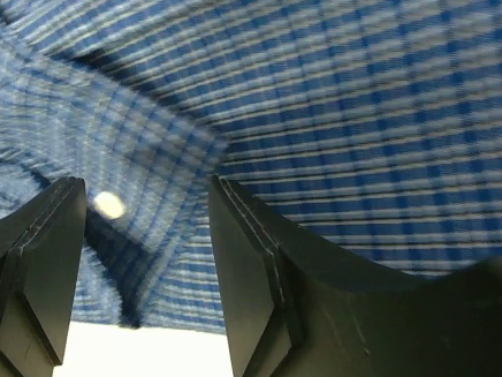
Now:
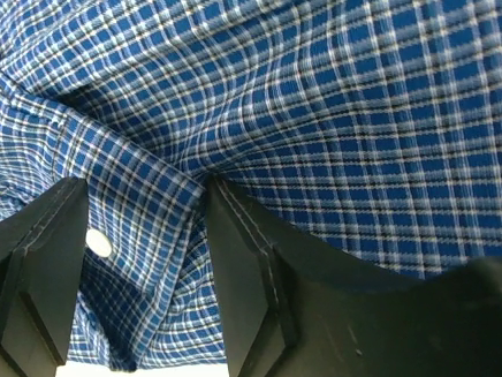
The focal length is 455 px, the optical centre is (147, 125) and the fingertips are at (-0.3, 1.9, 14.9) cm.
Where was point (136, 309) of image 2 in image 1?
[142, 270]
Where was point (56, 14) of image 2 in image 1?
out of view
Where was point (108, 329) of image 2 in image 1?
[116, 286]
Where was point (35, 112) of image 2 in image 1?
[55, 72]
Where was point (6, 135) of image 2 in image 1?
[22, 97]
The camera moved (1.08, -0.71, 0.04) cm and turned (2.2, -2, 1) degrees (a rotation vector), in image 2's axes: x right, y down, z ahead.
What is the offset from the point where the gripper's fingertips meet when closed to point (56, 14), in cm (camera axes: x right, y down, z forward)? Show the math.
Same point in image 1: out of view, so can't triangulate
Estimated depth: about 16.7 cm
Right of the camera = (x - centre x) * depth / focal length = (56 - 147) * 16.7 / 455 = -3.3 cm
Down from the camera = (y - centre y) * depth / focal length = (14 - 125) * 16.7 / 455 = -4.1 cm
From the fingertips = (right, down, depth) - fingertips = (-3.3, -4.1, 16.7) - (-0.3, 1.9, 14.9) = (-3.0, -6.0, 1.8) cm
Between the fingers? no
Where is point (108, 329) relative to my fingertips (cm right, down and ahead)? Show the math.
Same point in image 1: (116, 286)
Lens distortion: small
Without the rotation = (116, 286) rotated by (-2.2, 2, -1) degrees = (135, 306)
Shift in x = 135 - 108 = 27 px
Pixels from centre = 135 - 147 = -12 px
Depth = (focal length * move right - pixels from centre * move ahead) / shift = (455 * 1.08 - (-12) * 0.04) / 27 = (491.4 - (-0.48)) / 27 = 491.88 / 27 = 18.2 cm
Right of the camera = (x - centre x) * depth / focal length = (108 - 147) * 18.2 / 455 = -1.6 cm
Down from the camera = (y - centre y) * depth / focal length = (329 - 125) * 18.2 / 455 = 8.2 cm
From the fingertips = (right, down, depth) - fingertips = (-1.6, 8.2, 18.2) - (-0.3, 1.9, 14.9) = (-1.3, 6.3, 3.3) cm
Between the fingers? no
